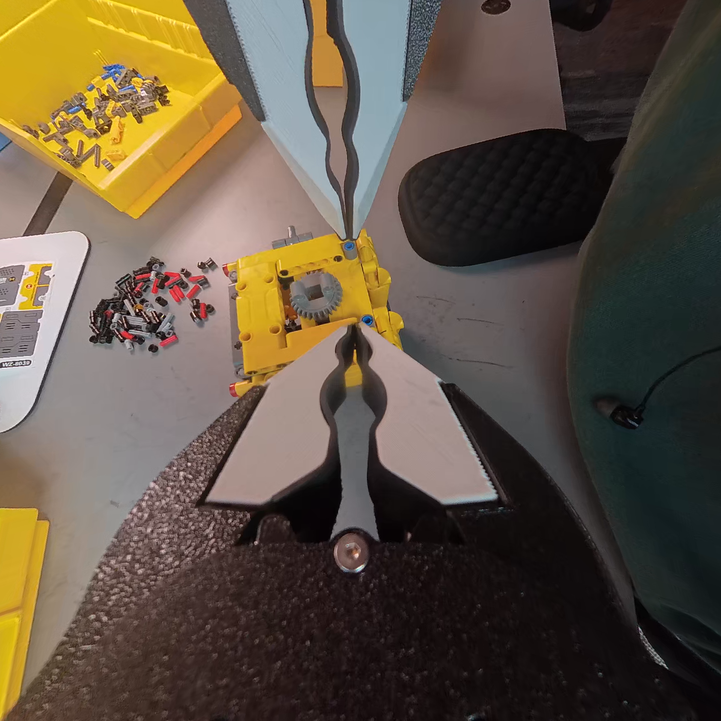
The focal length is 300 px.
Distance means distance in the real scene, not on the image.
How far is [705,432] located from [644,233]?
0.104 metres

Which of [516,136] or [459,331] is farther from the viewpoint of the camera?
[516,136]

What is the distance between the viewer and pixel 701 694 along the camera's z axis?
0.535ft

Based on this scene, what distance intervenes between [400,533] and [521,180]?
0.314 metres

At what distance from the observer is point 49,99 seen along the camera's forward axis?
1.369 feet

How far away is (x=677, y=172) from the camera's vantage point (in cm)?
14.7

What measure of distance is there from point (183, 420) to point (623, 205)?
0.344 metres

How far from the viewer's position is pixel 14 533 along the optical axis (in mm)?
206

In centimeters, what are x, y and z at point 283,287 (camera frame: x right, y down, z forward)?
(-4.5, -4.3, 17.8)

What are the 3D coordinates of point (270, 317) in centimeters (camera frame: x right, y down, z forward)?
(-4.8, -2.3, 16.4)

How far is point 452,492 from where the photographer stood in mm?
66

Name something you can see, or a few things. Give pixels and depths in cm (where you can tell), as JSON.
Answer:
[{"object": "blue pin", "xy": [365, 321]}, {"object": "black padded armrest", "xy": [495, 195], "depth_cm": 27.3}, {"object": "yellow bin", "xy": [164, 156], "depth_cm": 32.0}, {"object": "yellow brick-built block", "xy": [264, 312], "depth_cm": 16.5}, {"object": "grey gear", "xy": [316, 293], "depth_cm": 16.8}, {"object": "white sticker sheet", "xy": [58, 273], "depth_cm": 32.9}]

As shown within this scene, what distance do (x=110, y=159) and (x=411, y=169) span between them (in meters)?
0.378

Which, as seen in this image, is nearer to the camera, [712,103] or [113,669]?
[113,669]

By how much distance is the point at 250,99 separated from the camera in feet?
0.378

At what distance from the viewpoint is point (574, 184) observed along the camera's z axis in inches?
10.47

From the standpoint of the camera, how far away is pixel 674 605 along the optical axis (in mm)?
166

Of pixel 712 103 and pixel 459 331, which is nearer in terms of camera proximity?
pixel 712 103
